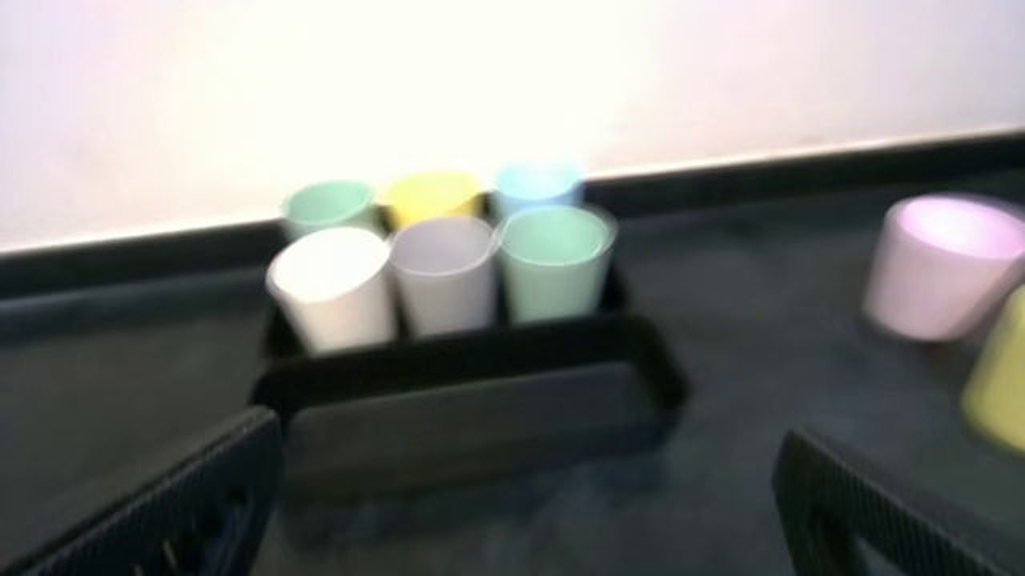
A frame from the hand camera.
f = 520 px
(1) Tell me the width of the teal cup near (556, 239) in the real world.
a) 6.9 cm
b) 10.8 cm
Solution: a)
